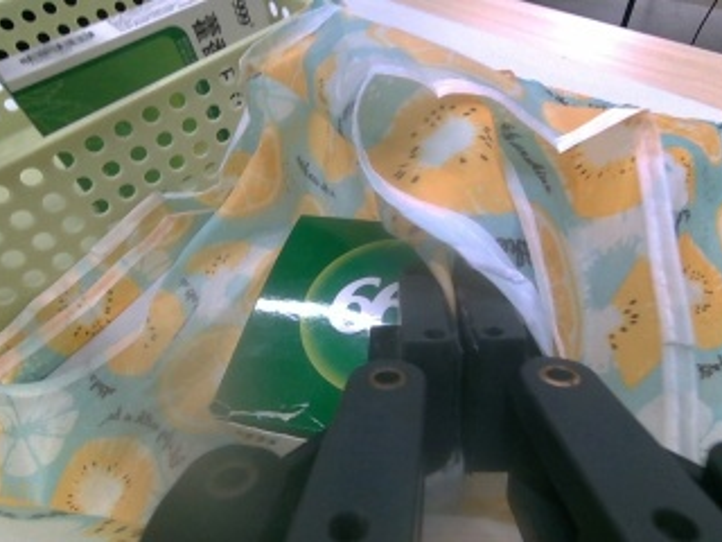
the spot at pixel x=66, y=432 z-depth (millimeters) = 217
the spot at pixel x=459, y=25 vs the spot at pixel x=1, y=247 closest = spot at pixel x=1, y=247
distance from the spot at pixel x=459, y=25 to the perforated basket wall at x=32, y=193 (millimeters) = 330
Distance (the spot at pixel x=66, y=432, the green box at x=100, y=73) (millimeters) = 176
